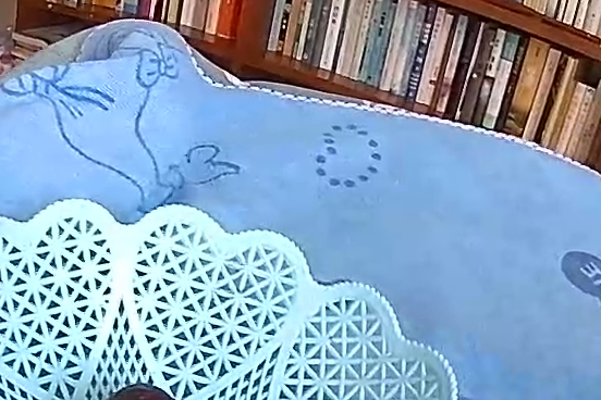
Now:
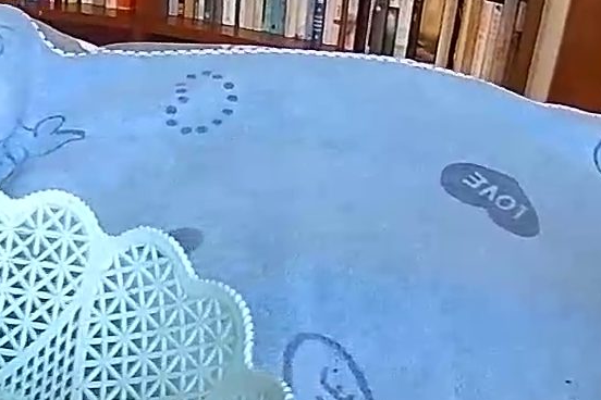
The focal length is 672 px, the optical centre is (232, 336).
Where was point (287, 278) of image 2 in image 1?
[442, 343]
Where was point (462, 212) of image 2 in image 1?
[580, 299]
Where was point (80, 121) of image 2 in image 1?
[233, 154]
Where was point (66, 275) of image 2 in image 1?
[269, 315]
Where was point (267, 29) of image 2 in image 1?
[363, 79]
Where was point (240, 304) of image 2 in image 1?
[447, 370]
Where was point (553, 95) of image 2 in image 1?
out of view
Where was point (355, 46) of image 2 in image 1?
[449, 110]
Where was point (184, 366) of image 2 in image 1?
out of view
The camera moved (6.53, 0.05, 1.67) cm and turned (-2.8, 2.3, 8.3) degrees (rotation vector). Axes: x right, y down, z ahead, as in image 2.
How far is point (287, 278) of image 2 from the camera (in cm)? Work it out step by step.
Same point in image 1: (442, 343)
Lens distortion: too large to triangulate
Depth by eye ≈ 31.6 cm
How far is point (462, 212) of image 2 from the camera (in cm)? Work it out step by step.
Same point in image 1: (580, 299)
Lens distortion: too large to triangulate
Depth by eye ≈ 38.1 cm
